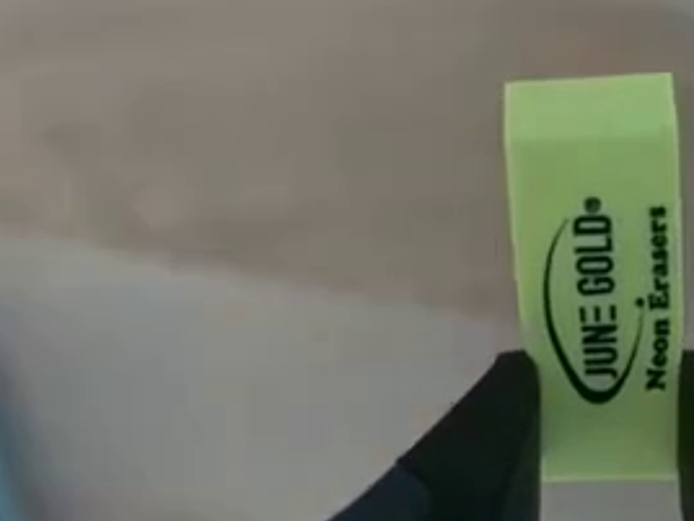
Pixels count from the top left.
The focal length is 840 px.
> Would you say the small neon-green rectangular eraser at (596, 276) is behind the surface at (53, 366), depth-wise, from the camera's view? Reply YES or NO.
NO.
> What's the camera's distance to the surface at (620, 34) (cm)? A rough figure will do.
Approx. 11 cm.
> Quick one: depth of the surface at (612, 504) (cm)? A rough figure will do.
Approx. 13 cm.
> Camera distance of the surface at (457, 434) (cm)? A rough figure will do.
Approx. 8 cm.
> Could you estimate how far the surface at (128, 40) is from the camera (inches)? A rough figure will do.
Approx. 5 in.
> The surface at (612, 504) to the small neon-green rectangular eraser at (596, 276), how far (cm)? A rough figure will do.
Approx. 5 cm.
